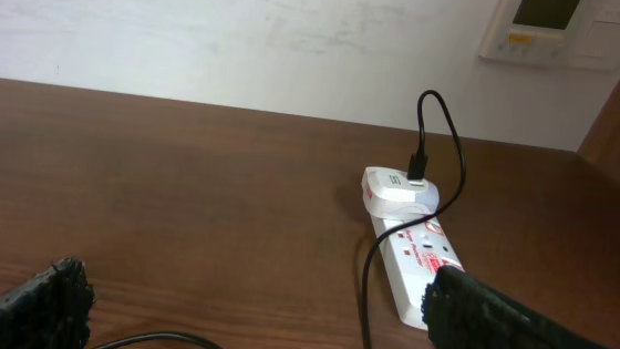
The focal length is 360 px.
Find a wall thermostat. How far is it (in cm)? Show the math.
Position in the image: (545, 7)
Edges: (495, 13), (583, 24)
Apparent span = sqrt((583 - 495)^2 + (24 - 13)^2) = 89 px
Actual span: about 13.3 cm
Distance from the camera = focal length * actual span / apparent span = 360 * 13.3 / 89 = 53.8 cm
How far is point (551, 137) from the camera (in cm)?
63.1
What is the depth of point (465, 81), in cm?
58.9
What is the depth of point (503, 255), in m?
0.376
